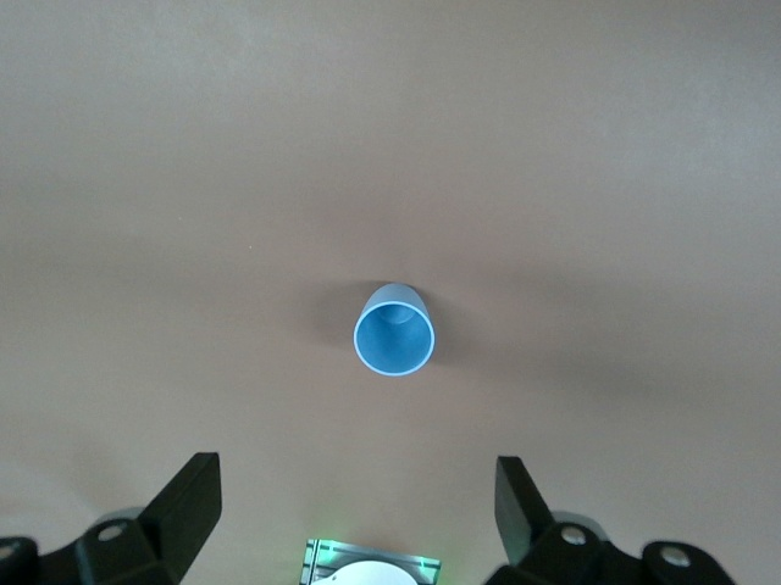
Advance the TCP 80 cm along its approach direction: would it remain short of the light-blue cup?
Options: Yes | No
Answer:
No
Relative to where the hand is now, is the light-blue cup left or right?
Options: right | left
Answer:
right
